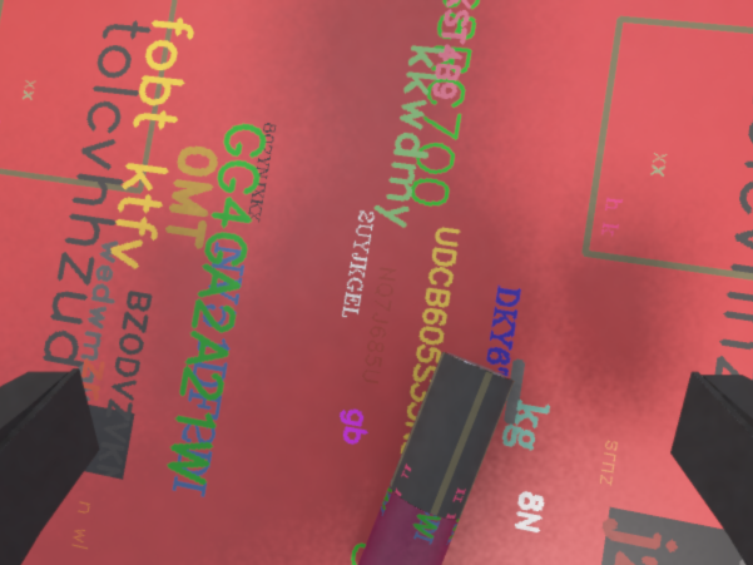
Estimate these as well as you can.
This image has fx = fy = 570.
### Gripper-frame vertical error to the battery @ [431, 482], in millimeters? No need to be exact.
Down by 48 mm.

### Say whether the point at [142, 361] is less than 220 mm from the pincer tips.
Yes.

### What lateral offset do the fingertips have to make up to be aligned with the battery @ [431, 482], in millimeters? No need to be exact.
Right by 12 mm.

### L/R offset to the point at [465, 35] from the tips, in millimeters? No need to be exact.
Right by 24 mm.

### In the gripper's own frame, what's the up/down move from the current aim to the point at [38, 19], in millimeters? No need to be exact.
Up by 64 mm.

